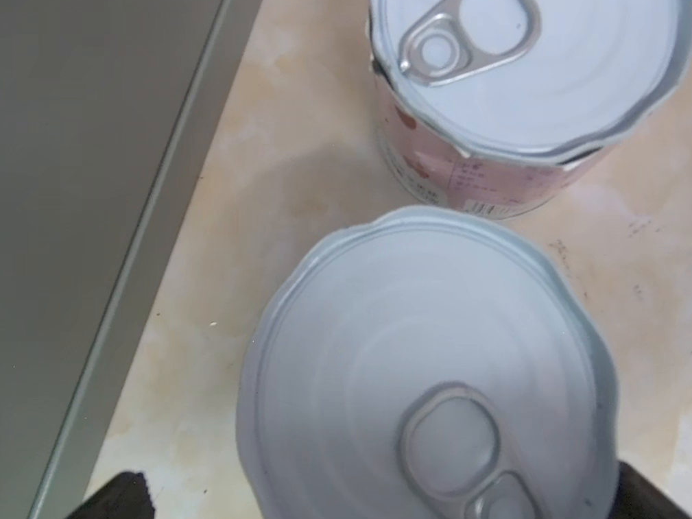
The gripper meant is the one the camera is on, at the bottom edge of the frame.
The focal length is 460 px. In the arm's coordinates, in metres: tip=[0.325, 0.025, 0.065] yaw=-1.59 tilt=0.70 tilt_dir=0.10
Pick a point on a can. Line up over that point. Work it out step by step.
Can: at (374, 335)
Going straight down, the gripper lands at: (365, 490)
Error right in the picture ≈ 0.002 m
Error up in the picture ≈ 0.028 m
Picture right, in the arm's axes = (cos(yaw), sin(yaw)) = (cos(-1.59), sin(-1.59)) = (-0.019, -1.000)
Picture up, in the arm's axes = (-sin(yaw), cos(yaw)) = (1.000, -0.019)
Move = error right × picture right + error up × picture up = 0.002 × (-0.019, -1.000) + 0.028 × (1.000, -0.019) = (0.028, -0.003) m
New position = tip + move = (0.325, 0.025) + (0.028, -0.003) = (0.353, 0.022) m
Distance to move = √(0.028² + (-0.003)²) = 0.028 m
Lined up before the move (within 0.02 m)? 0.028 ≥ 0.02, so no
